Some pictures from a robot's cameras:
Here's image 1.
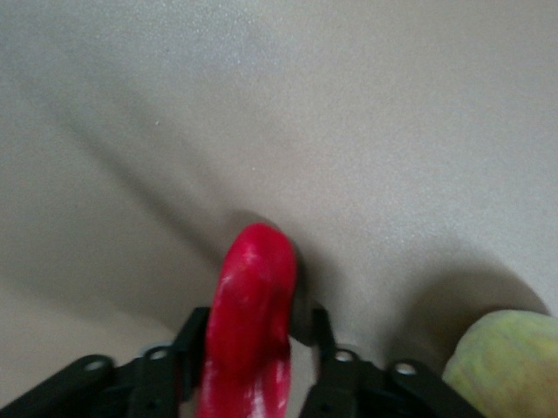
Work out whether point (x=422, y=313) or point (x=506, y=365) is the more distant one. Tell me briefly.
Farther: point (x=422, y=313)
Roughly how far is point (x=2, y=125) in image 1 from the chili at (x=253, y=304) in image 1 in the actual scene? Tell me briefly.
Somewhere around 0.122 m.
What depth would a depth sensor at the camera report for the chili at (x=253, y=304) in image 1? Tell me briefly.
Estimated at 0.114 m.
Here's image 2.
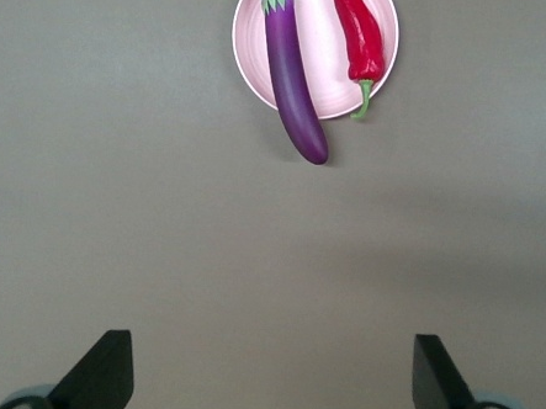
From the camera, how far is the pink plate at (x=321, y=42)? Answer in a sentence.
I'd say 0.577 m.
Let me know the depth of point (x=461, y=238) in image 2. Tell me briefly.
About 0.602 m.
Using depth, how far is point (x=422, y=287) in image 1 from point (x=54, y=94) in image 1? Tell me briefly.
Looks like 0.168 m.
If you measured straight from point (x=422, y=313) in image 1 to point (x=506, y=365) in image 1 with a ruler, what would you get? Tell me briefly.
About 0.034 m apart.
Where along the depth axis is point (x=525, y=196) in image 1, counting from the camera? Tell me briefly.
0.134 m.
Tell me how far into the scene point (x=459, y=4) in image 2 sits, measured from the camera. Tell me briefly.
Roughly 0.559 m.
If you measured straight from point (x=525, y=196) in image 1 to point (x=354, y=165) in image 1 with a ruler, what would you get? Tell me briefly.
Around 0.069 m, point to point.
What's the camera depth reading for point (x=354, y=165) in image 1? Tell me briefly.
0.133 m from the camera.
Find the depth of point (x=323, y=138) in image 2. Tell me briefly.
Depth: 0.550 m.
